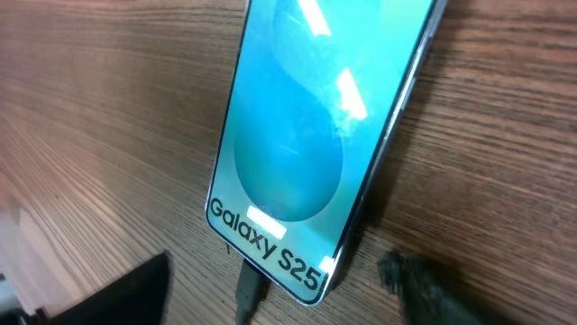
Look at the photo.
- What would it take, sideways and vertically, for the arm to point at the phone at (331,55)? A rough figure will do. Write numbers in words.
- Right by one centimetre; up by six centimetres
